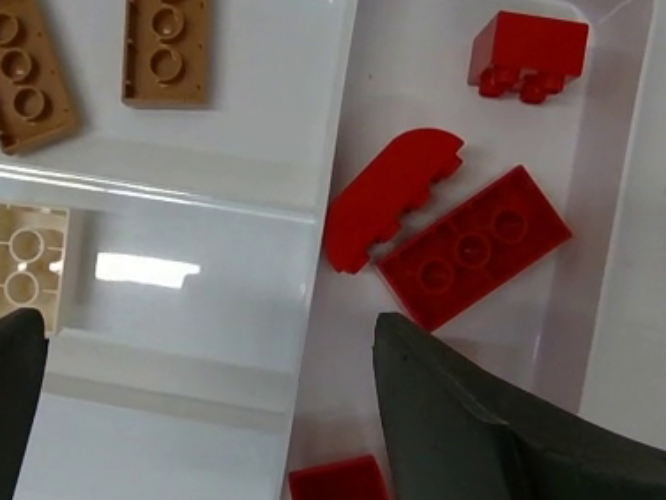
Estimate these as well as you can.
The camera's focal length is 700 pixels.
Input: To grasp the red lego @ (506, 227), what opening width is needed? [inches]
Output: I'd estimate 1.2 in.
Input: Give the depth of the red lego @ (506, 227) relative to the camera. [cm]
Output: It's 24.9 cm away.
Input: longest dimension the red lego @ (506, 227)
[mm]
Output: 64 mm, roughly.
